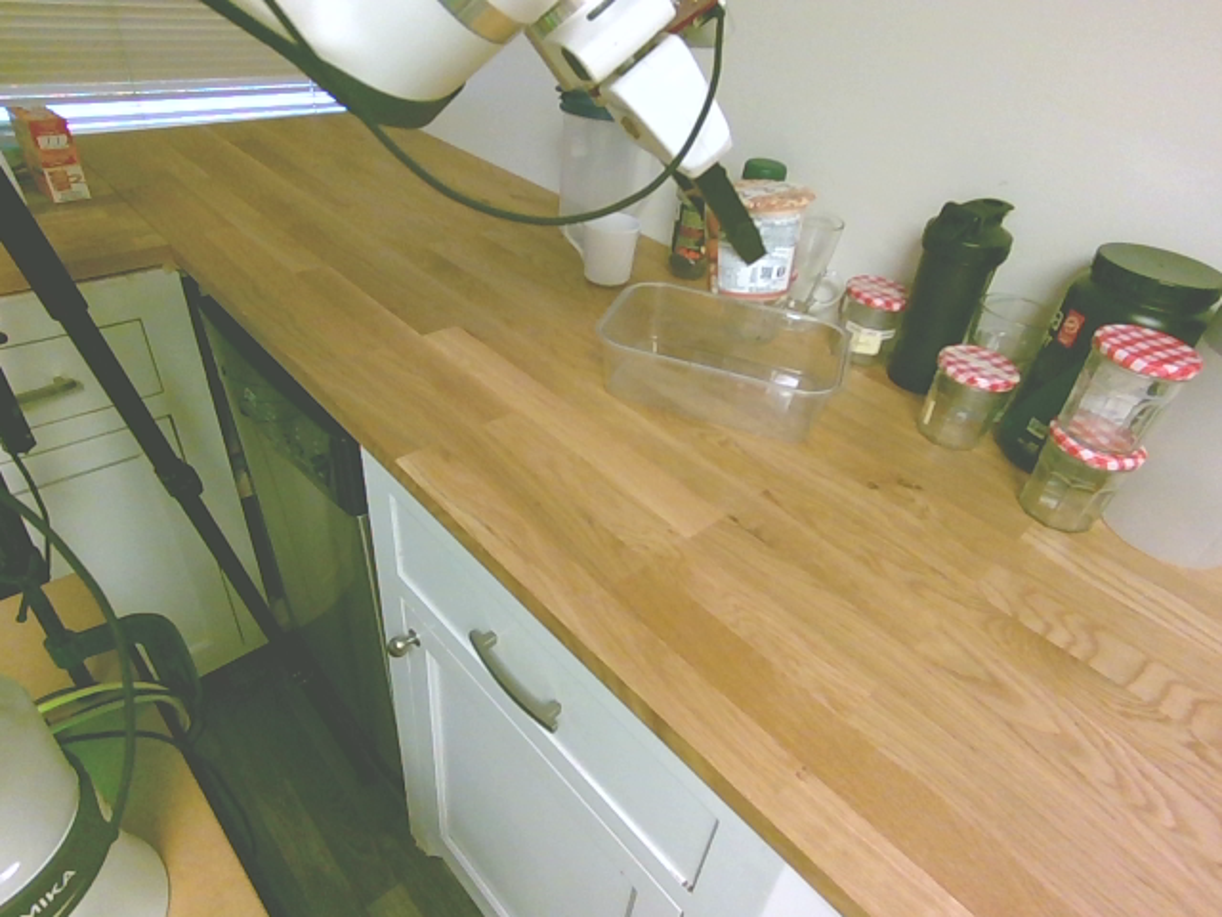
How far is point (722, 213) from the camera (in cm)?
53.6
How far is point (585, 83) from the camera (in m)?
0.477
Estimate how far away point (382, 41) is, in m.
0.404
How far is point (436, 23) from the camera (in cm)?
39.5
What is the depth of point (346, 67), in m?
0.414
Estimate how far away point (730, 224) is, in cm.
54.3
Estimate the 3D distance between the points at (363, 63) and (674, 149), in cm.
18.2
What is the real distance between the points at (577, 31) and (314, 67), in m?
0.156
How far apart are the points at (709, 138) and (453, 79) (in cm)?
15.4
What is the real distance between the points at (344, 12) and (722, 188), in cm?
25.8
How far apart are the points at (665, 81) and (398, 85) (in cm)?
15.3
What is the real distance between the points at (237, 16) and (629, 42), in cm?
20.6
